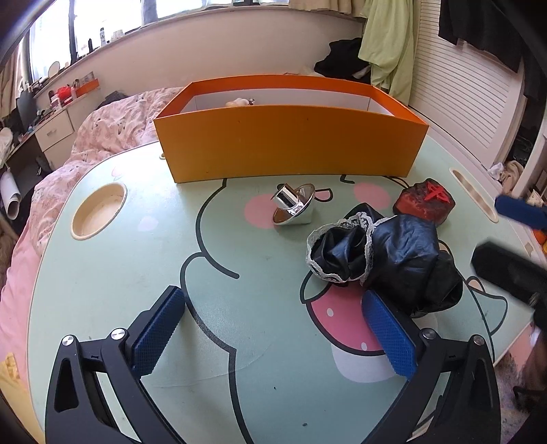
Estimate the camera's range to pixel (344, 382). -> 8.5 cm
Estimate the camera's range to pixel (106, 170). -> 21.4 cm
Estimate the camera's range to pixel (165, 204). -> 16.6 cm
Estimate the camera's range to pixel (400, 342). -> 6.6 cm
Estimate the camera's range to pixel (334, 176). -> 18.7 cm
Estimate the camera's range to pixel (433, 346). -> 5.2 cm
